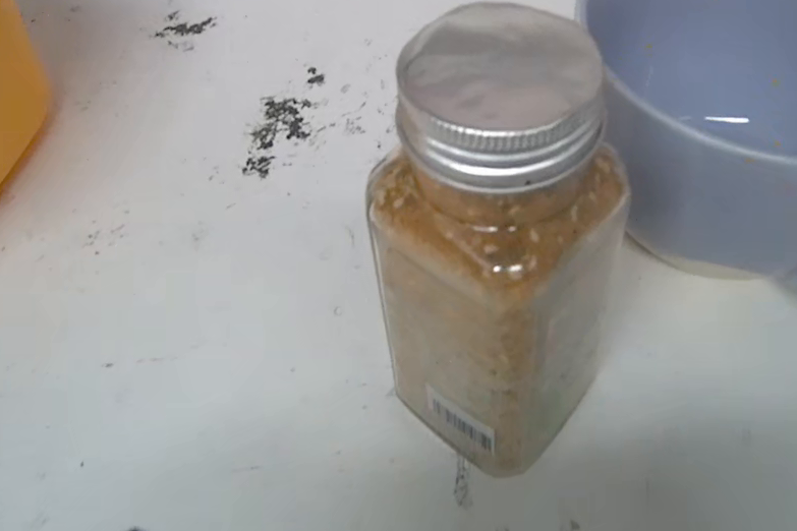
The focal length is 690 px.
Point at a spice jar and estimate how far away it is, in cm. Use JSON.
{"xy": [493, 266], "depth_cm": 13.6}
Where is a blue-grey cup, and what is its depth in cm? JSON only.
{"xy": [762, 84], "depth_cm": 27.1}
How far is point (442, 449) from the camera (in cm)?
20.0
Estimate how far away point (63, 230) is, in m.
0.253
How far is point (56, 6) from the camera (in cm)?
35.3
